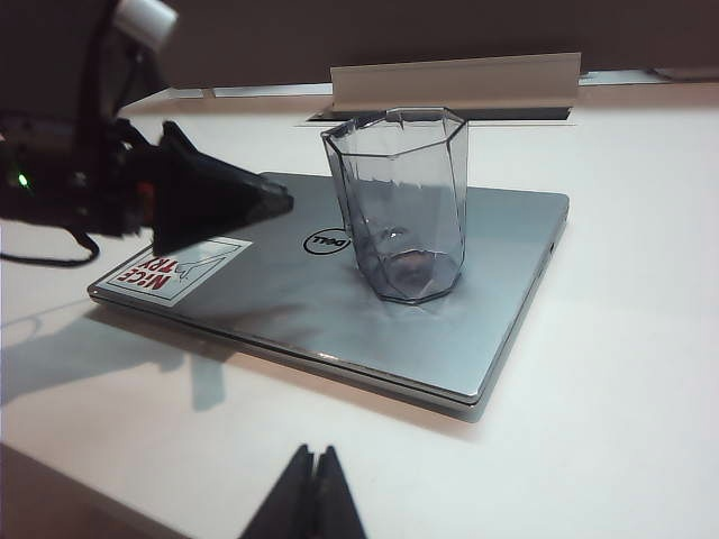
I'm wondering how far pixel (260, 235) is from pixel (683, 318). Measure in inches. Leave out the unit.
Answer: 12.3
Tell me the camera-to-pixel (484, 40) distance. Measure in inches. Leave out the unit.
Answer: 27.8
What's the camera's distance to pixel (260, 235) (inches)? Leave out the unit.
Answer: 17.1
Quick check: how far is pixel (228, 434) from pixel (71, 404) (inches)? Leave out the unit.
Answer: 4.7
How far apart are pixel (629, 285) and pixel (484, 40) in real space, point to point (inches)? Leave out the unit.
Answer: 19.5
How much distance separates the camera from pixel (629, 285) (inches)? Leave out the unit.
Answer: 13.2
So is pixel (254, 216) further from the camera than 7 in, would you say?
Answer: Yes
